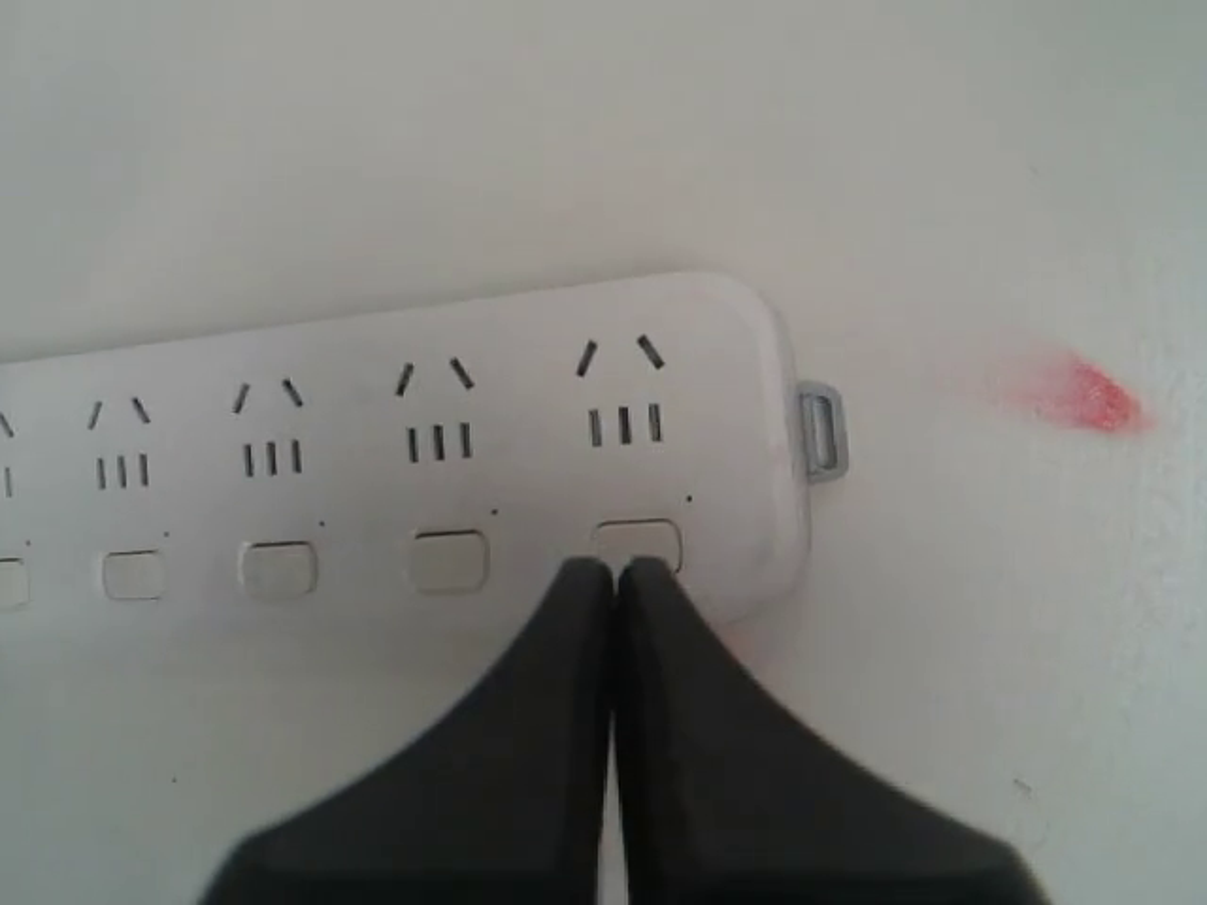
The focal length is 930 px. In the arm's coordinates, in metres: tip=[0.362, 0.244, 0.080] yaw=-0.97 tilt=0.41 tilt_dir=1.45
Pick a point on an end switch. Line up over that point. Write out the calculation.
End switch: pixel (651, 538)
Spot straight below the gripper: (707, 560)
Offset right in the picture ≈ -0.012 m
Offset up in the picture ≈ 0.003 m
Picture right, in the arm's axes = (cos(yaw), sin(yaw)) = (cos(-0.97), sin(-0.97)) = (0.565, -0.825)
Picture up, in the arm's axes = (-sin(yaw), cos(yaw)) = (0.825, 0.565)
Move = offset right · picture right + offset up · picture up = -0.012 · (0.565, -0.825) + 0.003 · (0.825, 0.565) = (-0.004, 0.012) m
Goal = tip + move = (0.362, 0.244) + (-0.004, 0.012) = (0.358, 0.256) m
Length of the move = √((-0.004)² + 0.012²) = 0.013 m
Lined up before the move (within 0.02 m)? 0.013 < 0.02, so yes
